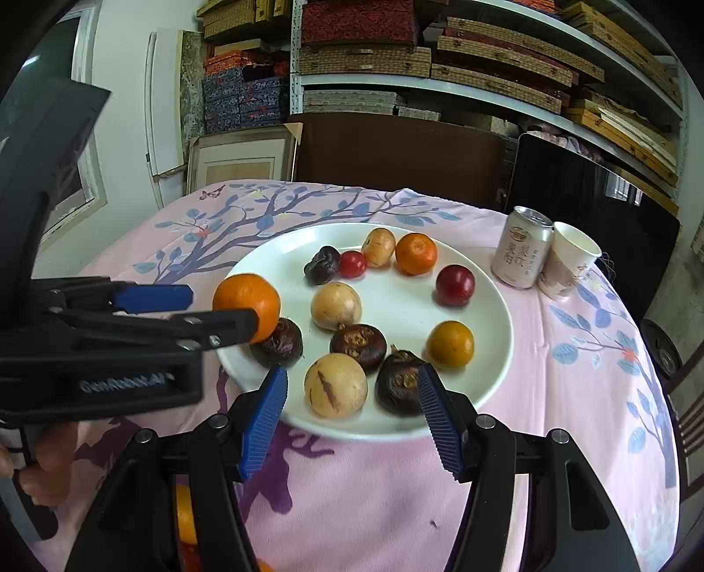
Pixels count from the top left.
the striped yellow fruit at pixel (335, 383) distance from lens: 148 mm.
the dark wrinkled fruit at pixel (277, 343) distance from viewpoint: 184 mm.
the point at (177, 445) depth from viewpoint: 64 mm.
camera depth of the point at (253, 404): 87 mm.
